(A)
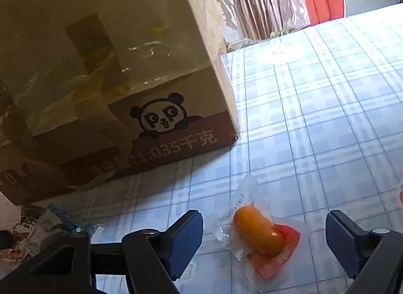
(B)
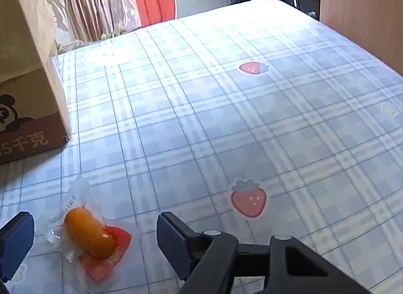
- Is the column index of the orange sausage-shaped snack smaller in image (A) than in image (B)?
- No.
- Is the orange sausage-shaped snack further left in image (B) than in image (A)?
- Yes.
